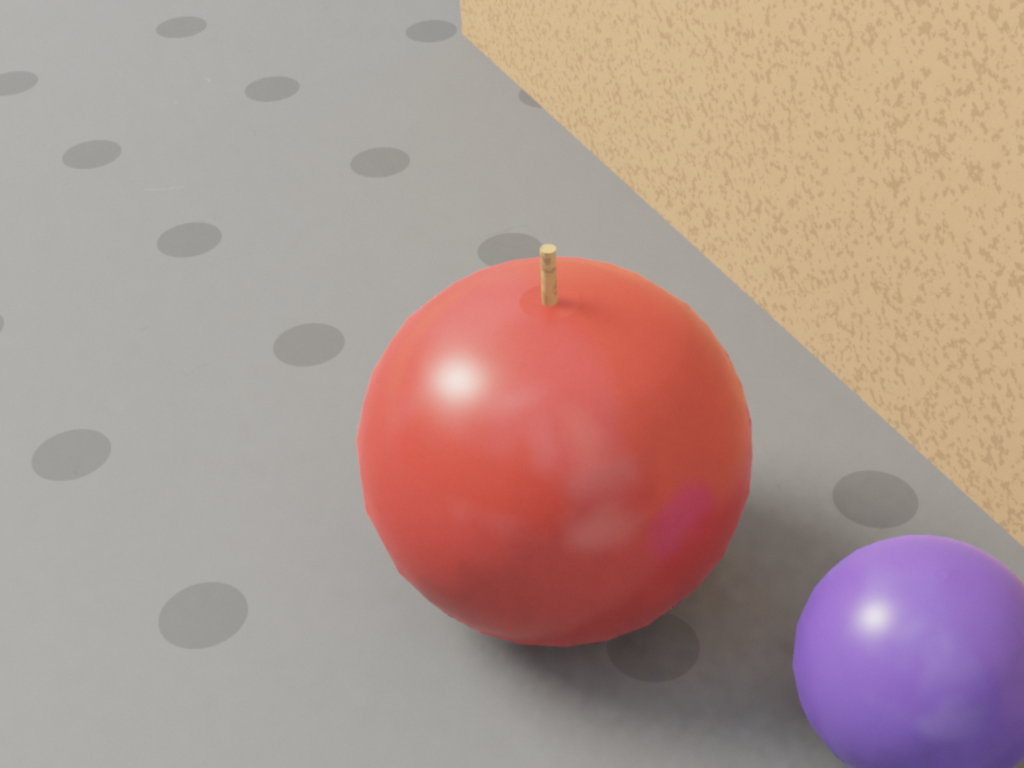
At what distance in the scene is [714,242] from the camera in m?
0.34

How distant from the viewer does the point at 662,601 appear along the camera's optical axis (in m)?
0.23

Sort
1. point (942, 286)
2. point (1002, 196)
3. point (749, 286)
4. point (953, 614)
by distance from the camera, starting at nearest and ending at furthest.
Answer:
point (953, 614)
point (1002, 196)
point (942, 286)
point (749, 286)

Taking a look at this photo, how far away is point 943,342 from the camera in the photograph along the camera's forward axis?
0.27 m

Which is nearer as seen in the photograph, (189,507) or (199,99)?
(189,507)

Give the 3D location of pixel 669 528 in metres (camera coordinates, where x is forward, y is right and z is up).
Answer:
(0.222, 0.024, -0.022)

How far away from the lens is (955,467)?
281 mm

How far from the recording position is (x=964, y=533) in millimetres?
273

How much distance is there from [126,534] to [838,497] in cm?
14.1

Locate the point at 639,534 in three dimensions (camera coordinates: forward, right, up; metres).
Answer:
(0.220, 0.020, -0.023)

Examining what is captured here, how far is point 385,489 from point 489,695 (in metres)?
0.04

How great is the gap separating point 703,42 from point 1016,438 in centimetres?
11.6

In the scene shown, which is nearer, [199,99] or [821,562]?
[821,562]

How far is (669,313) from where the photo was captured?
0.23m

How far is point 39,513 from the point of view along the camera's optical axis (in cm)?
28.8

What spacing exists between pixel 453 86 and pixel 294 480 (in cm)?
17.4

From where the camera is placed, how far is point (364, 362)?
32.2 cm
